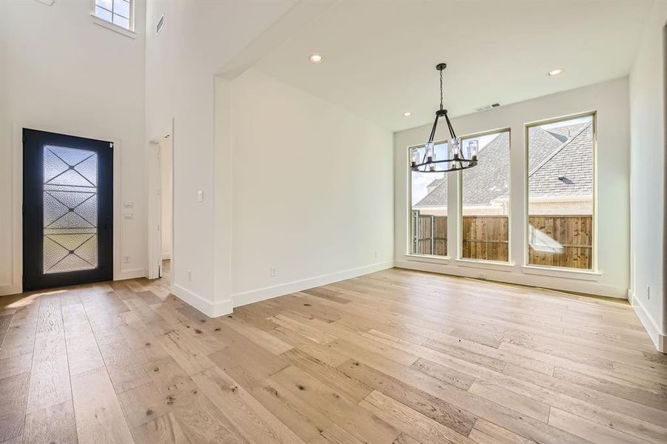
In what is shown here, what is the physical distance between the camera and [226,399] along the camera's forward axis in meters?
1.60

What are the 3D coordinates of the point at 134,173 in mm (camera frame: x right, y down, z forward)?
(-3420, -833, 4762)

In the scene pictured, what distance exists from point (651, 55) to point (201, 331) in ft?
15.8

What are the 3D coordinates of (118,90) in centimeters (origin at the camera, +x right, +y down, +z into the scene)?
(-360, -220, 465)

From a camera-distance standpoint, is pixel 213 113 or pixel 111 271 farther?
pixel 111 271

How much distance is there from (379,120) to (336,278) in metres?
3.03

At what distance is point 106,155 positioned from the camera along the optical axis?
4.49 meters

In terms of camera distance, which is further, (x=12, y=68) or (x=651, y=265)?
(x=12, y=68)

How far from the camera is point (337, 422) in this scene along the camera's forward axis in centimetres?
142

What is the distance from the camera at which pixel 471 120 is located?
4.92m

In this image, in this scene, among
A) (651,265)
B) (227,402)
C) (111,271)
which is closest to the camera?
(227,402)

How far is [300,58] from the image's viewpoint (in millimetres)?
3195

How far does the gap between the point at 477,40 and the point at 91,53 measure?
5.63 m

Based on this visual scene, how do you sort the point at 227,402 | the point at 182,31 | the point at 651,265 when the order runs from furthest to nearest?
the point at 182,31 > the point at 651,265 > the point at 227,402

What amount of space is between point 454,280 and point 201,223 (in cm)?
397

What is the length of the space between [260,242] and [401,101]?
3.04 m

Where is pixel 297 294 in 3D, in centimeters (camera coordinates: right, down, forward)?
(-49, 99, 376)

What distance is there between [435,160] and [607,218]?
8.52 ft

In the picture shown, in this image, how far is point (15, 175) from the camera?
3760 mm

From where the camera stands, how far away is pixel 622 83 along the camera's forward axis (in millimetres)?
3652

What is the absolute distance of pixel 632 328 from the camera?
2.67 meters

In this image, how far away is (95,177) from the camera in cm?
443

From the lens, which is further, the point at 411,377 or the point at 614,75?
the point at 614,75
